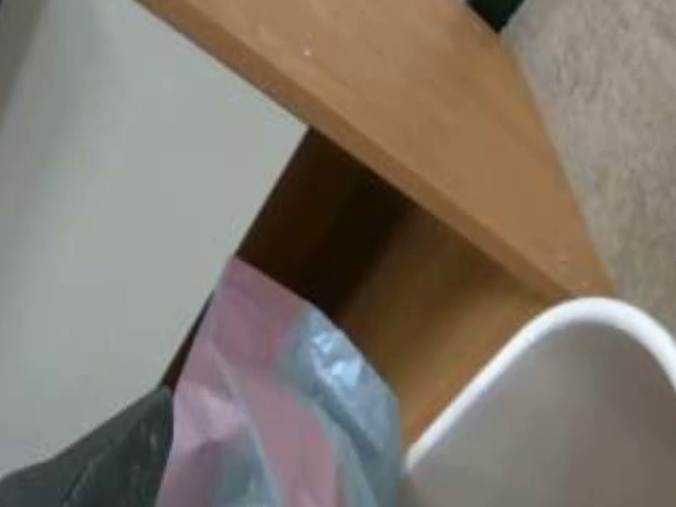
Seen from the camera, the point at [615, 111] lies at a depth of 611 millimeters.
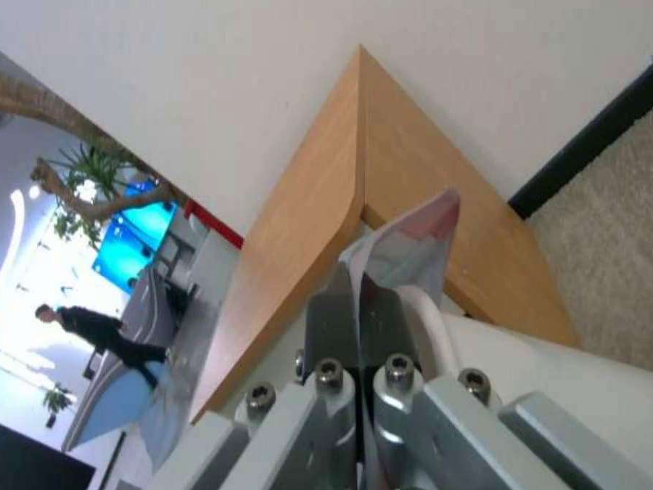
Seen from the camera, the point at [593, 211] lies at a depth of 632 millimeters.
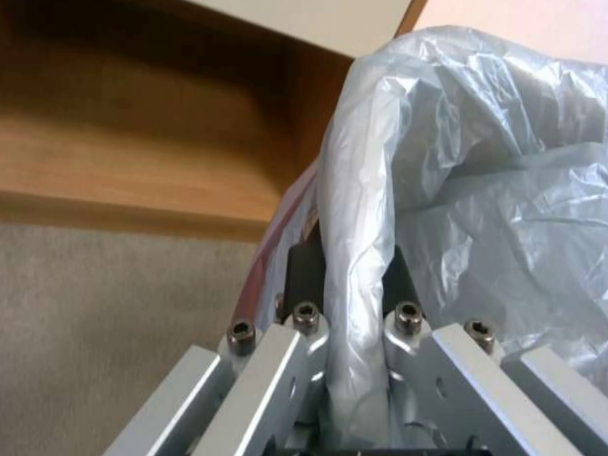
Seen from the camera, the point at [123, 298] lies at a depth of 403 millimeters.
